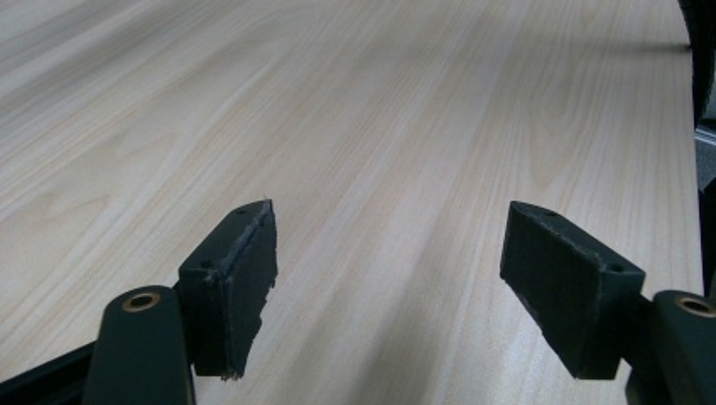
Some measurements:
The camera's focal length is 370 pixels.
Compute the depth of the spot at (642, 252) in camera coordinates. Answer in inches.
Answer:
6.1
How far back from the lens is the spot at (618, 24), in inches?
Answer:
10.0
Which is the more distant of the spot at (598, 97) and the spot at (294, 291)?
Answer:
spot at (598, 97)
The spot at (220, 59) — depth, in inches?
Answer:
8.3
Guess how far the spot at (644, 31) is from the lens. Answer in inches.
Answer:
9.8
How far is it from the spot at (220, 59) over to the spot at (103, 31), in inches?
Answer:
3.1
